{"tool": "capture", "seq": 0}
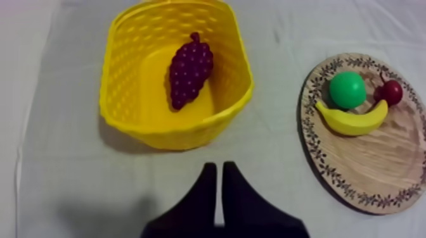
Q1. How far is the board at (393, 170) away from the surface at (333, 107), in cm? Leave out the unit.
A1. 16.8

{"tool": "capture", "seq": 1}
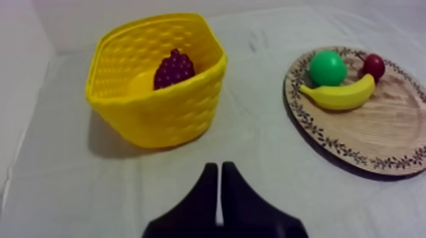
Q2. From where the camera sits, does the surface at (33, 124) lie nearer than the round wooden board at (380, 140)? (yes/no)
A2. No

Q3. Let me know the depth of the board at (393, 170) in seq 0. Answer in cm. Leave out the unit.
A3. 34.8

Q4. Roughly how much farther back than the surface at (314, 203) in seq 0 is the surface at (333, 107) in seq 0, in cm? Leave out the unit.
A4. 5.8

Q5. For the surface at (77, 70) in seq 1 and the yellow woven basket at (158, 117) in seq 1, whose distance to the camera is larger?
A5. surface at (77, 70) in seq 1

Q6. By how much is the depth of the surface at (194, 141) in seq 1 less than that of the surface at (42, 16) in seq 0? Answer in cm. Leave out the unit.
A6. 9.6

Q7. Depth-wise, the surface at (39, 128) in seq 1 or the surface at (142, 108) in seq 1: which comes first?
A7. surface at (142, 108) in seq 1

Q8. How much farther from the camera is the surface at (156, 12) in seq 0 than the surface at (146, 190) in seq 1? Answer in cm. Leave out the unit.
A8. 6.7

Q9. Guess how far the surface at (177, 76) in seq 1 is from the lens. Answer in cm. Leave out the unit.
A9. 39.6

